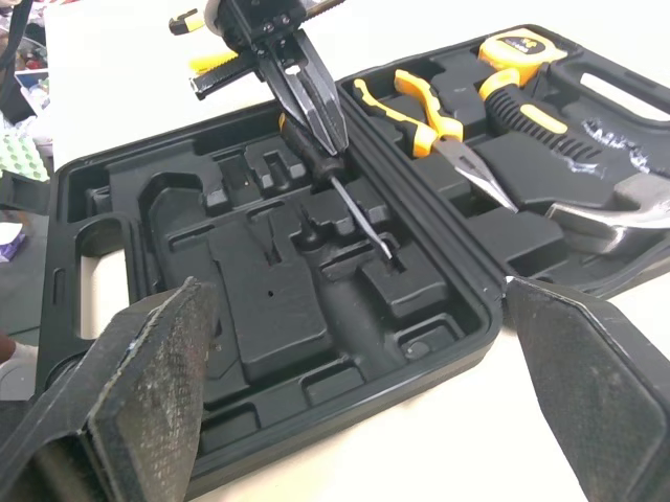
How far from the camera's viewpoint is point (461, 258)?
0.622 feet

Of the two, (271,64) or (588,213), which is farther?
(271,64)

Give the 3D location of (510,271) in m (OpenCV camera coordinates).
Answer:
(0.077, 0.008, 0.181)

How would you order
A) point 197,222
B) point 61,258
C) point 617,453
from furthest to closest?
point 197,222 > point 61,258 > point 617,453

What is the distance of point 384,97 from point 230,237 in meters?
0.169

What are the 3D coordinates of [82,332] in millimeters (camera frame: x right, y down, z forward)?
(-118, 37, 191)

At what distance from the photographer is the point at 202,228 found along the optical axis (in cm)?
24.3

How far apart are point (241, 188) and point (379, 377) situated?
0.157m

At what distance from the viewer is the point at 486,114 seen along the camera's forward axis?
0.270 metres

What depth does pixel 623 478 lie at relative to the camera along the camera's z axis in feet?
0.198

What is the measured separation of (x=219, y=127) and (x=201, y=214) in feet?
0.239

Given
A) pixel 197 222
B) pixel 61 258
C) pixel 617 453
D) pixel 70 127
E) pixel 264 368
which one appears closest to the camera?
pixel 617 453

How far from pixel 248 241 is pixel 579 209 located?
166 millimetres

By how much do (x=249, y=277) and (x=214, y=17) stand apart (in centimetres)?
16.1

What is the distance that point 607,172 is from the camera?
0.215 meters

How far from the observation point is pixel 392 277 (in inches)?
7.53

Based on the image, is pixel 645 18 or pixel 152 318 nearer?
pixel 152 318

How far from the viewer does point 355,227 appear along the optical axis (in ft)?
0.724

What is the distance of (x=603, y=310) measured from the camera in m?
0.070

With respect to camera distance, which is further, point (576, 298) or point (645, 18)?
point (645, 18)

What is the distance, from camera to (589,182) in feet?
0.695

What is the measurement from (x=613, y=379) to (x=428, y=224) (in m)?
0.146

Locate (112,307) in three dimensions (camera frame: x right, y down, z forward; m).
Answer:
(-0.116, 0.029, 0.213)
